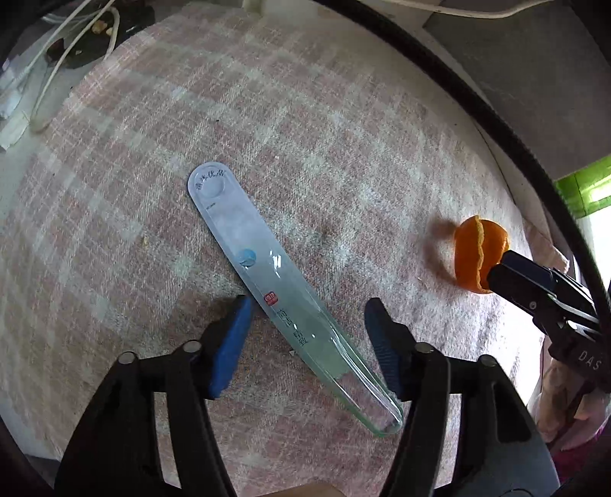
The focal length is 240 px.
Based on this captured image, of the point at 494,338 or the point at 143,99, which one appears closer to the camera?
the point at 143,99

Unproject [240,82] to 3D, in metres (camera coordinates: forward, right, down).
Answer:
(0.184, -0.063, -0.158)

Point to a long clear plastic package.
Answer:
(267,283)

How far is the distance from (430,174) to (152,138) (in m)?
0.28

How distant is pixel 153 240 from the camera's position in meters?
0.15

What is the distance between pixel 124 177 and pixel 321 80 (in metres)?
0.22

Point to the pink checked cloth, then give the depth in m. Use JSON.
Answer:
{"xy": [306, 134], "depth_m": 0.193}

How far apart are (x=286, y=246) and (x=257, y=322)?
0.06 meters

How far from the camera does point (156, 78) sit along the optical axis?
0.528 feet

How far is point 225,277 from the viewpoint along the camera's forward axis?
158mm

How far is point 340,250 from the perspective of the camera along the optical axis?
0.589ft

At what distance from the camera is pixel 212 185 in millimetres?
167

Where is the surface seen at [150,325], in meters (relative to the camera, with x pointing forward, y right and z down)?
(0.135, -0.110, 0.058)

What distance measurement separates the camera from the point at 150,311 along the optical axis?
13.7 cm

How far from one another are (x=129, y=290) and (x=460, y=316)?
12.18 inches

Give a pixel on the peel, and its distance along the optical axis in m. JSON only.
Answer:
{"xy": [479, 254], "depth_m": 0.167}

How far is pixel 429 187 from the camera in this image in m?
0.22

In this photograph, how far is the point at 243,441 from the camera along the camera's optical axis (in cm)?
12.8

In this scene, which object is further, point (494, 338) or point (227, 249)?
point (494, 338)
